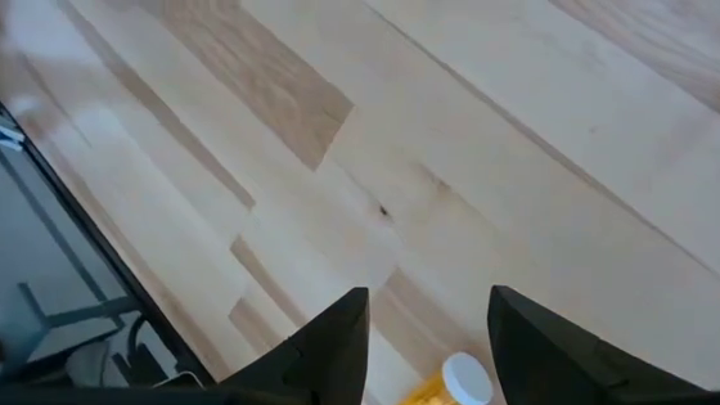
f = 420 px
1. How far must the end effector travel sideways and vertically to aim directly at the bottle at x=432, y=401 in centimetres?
right by 1.1, then down by 9.6
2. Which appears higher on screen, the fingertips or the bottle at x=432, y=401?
the fingertips
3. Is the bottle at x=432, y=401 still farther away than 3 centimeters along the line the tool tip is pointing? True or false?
true
